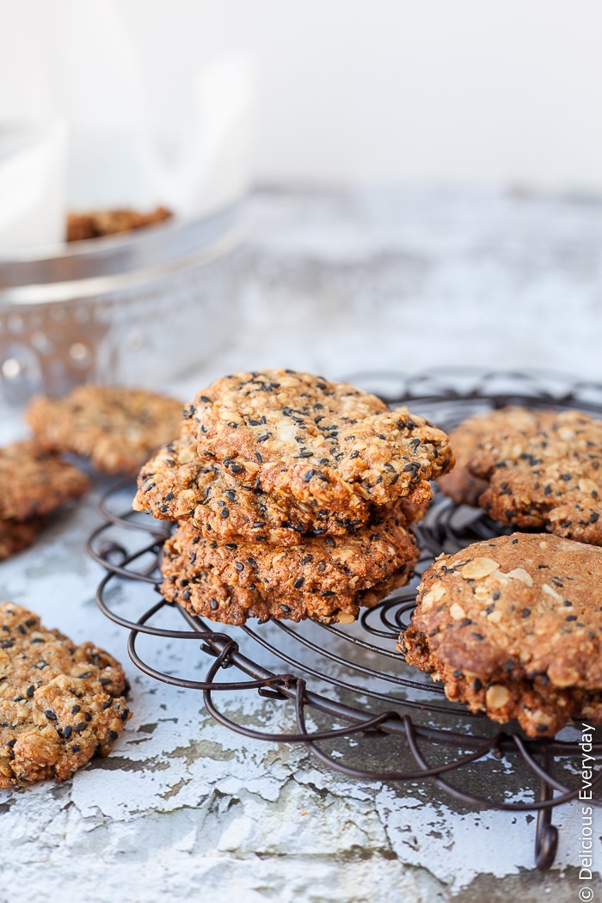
- 80 centimetres: is the stack of cookie @ (291, 497) farther than that from the camera?
- No
- depth of the golden brown cookie @ (234, 500)
A rough figure will do. Say it as you would aloud.
- Thirty-four centimetres
- What is the distance between the camera and the point at (240, 400)? A rough figure will do. Say it as you would aloud.
- Thirty-six centimetres
- What's the length of the vector from the point at (488, 620) to the stack of cookie @ (291, 497)? A rough figure will do. Say it as you would aloud.
- Six centimetres
- How far is the point at (588, 694) from where the picture was taken? A rough figure will do. Say it as you would aloud.
- Thirty-one centimetres
- What's the distance from my viewpoint to the point at (100, 734)? A rough figure will do. Say it as you would aloud.
- Thirty-four centimetres
